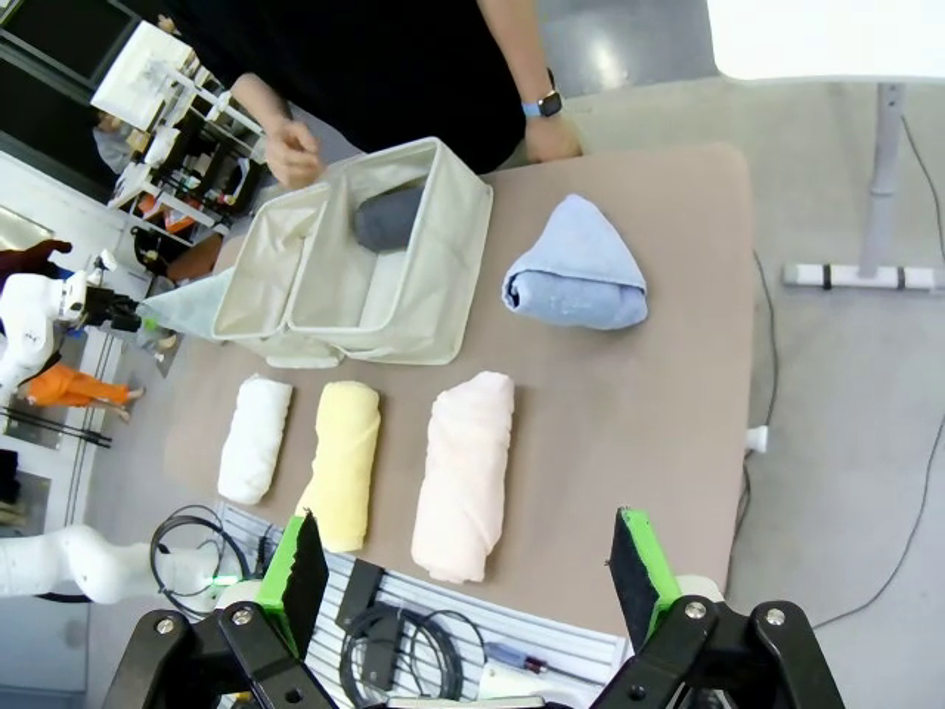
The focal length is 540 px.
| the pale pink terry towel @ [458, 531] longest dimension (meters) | 0.23 |
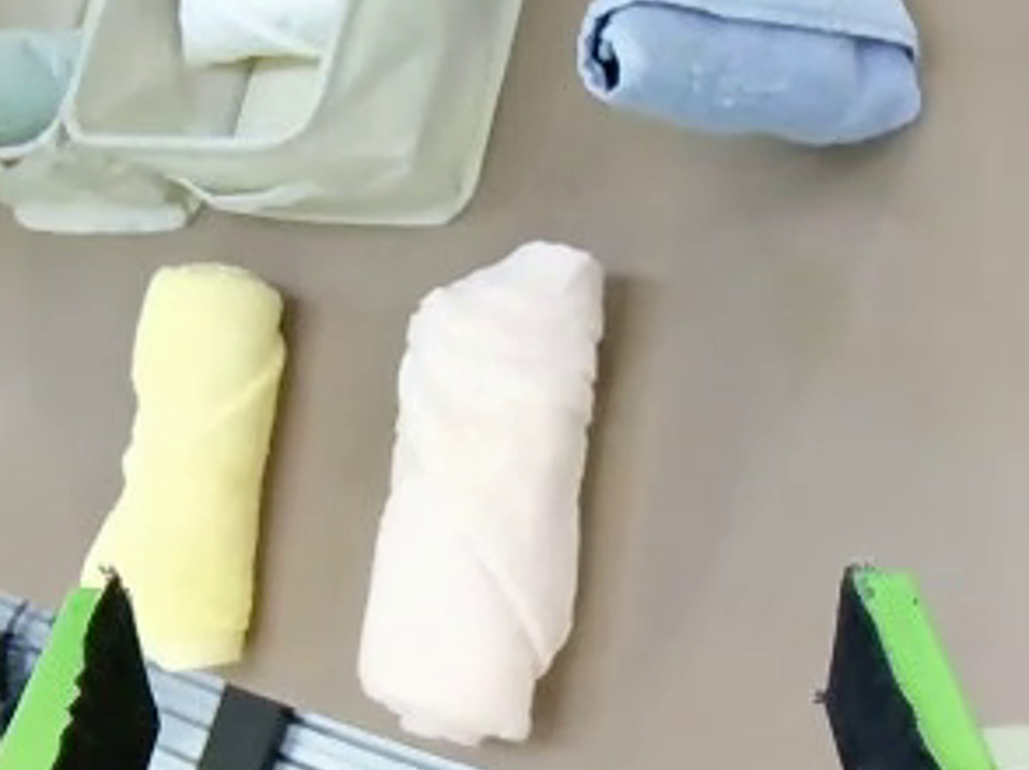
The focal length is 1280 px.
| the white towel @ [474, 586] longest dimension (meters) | 0.24 |
